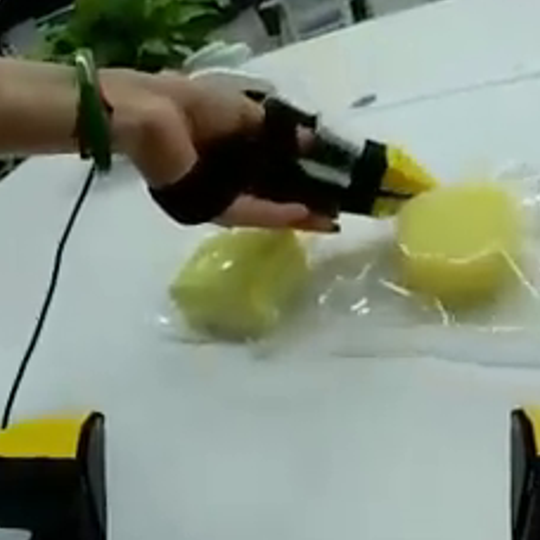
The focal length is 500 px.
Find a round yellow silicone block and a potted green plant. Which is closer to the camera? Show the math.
Round yellow silicone block: pixel (458, 230), depth: about 27.9 cm
Potted green plant: pixel (143, 22), depth: about 81.0 cm
Depths: 27.9 < 81.0
Closer: round yellow silicone block
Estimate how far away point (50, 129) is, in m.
0.240
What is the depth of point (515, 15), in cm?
75.2
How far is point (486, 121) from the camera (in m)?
0.470
